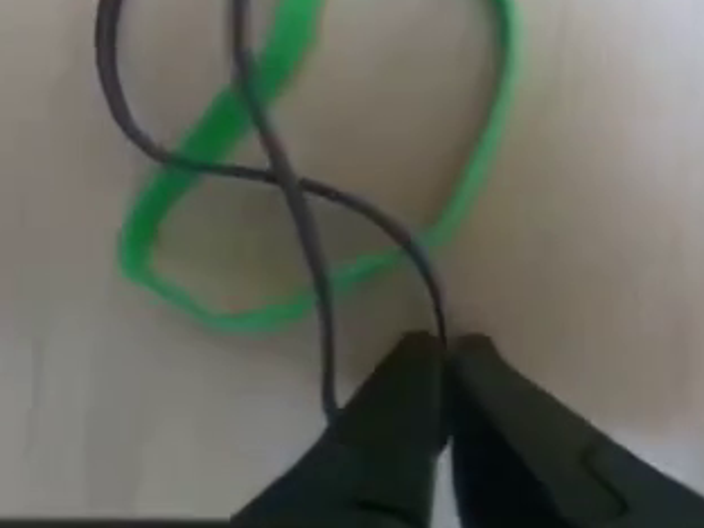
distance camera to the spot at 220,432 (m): 0.11
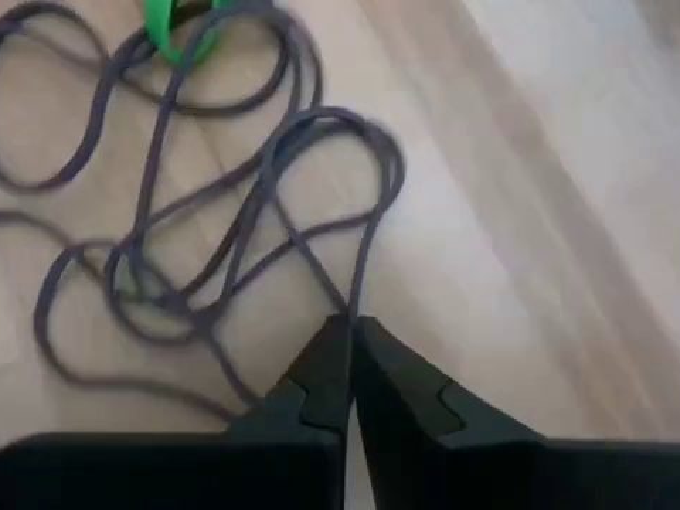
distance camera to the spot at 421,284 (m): 0.11
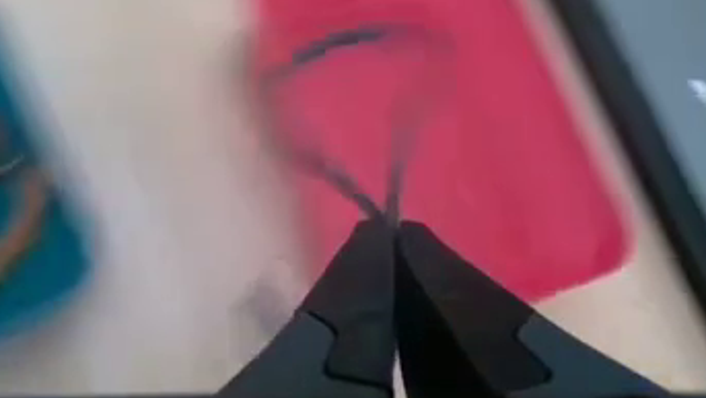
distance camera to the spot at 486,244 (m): 0.35
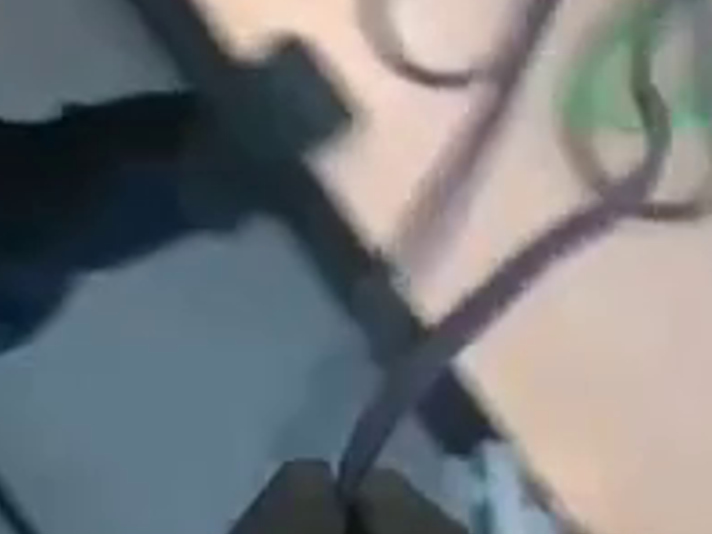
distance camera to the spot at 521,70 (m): 0.23
